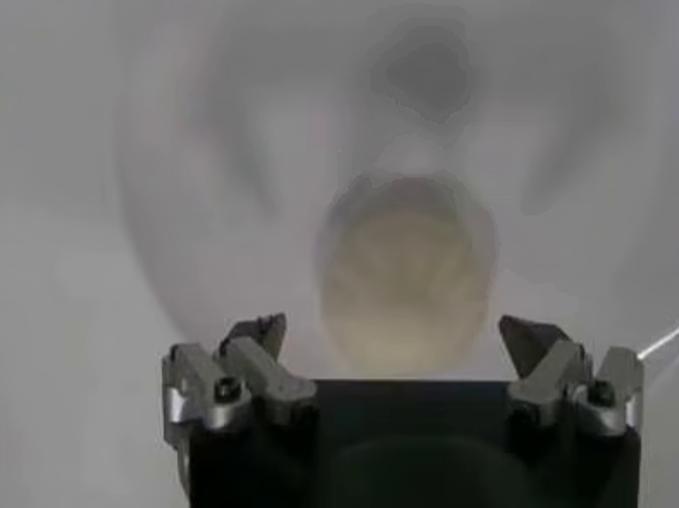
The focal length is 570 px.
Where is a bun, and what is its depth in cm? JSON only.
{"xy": [405, 271], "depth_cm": 28.1}
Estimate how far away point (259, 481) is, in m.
0.126
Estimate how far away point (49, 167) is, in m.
0.275
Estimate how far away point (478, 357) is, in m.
0.297
